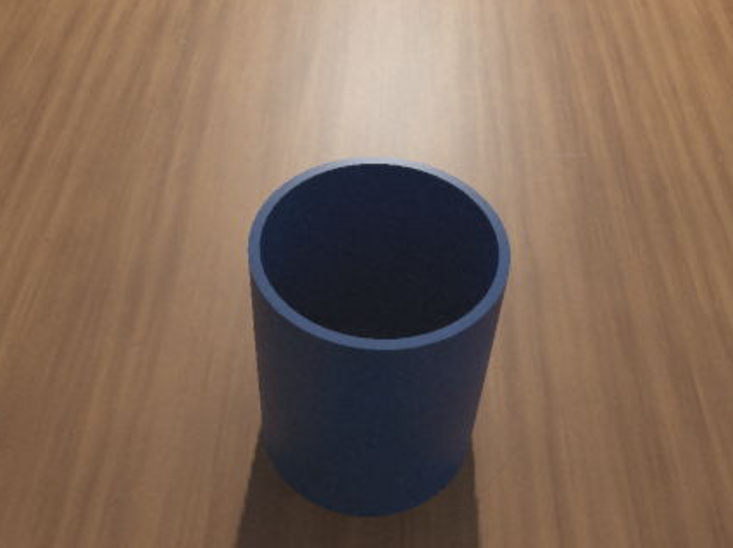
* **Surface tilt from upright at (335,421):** 0 deg
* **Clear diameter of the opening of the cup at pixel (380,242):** 7 centimetres
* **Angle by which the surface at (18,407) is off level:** 0 deg
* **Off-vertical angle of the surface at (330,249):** 0 deg
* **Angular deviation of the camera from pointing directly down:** 41 deg
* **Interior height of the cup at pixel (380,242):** 8 centimetres
